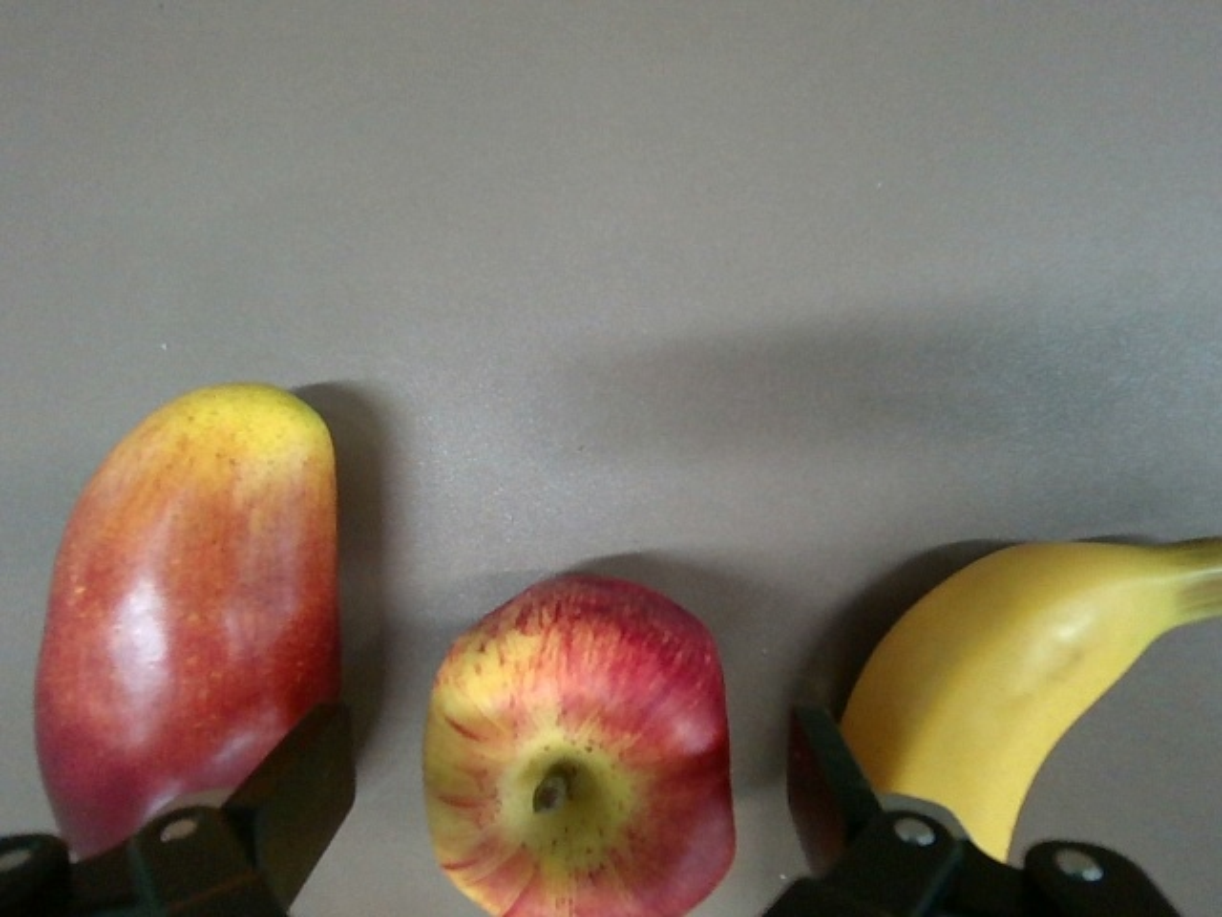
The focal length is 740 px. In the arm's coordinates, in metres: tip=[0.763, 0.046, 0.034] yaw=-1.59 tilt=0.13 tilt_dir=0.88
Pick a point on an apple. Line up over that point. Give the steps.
Apple: at (577, 747)
Where the gripper would land: (570, 746)
Gap right in the picture ≈ 0.006 m
Gap up in the picture ≈ 0.009 m
Picture right, in the arm's axes = (cos(yaw), sin(yaw)) = (cos(-1.59), sin(-1.59)) = (-0.019, -1.000)
Picture up, in the arm's axes = (-sin(yaw), cos(yaw)) = (1.000, -0.019)
Move = gap right · picture right + gap up · picture up = 0.006 · (-0.019, -1.000) + 0.009 · (1.000, -0.019) = (0.009, -0.006) m
Target = tip + move = (0.763, 0.046) + (0.009, -0.006) = (0.772, 0.040) m
Distance to move = √(0.009² + (-0.006)²) = 0.011 m
Lined up already (within 0.02 m)? 0.011 < 0.02, so yes
